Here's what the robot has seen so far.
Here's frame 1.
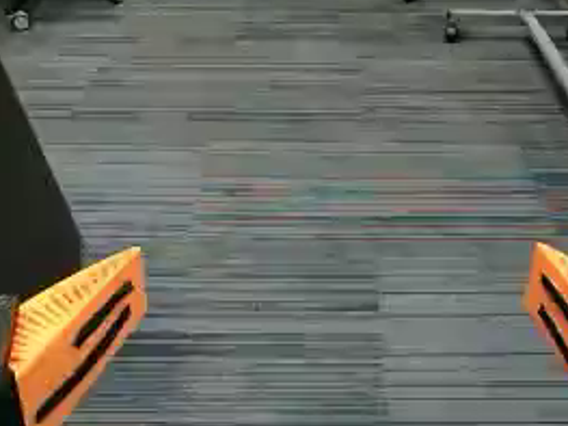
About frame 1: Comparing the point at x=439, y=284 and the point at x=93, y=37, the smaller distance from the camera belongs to the point at x=439, y=284.
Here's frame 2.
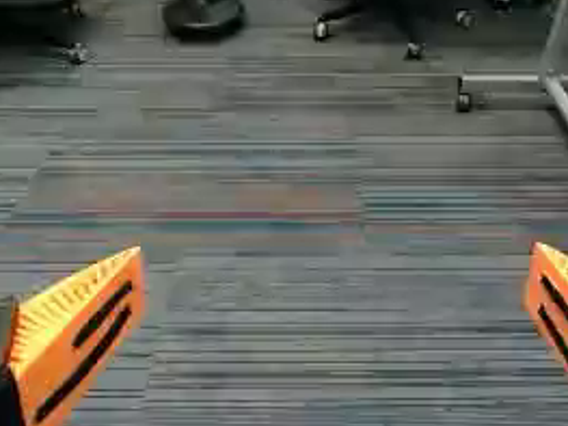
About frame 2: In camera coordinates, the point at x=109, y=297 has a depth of 0.18 metres.
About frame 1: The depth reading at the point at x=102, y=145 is 1.49 metres.
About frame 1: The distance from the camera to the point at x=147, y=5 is 2.05 metres.
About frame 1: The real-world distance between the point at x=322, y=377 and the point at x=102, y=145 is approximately 0.90 metres.
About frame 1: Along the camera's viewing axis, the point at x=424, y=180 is 1.35 metres out.
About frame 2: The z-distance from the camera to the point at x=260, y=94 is 1.70 metres.
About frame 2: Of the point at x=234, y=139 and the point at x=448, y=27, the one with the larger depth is the point at x=448, y=27.
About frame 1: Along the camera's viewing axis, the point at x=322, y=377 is 1.04 metres out.
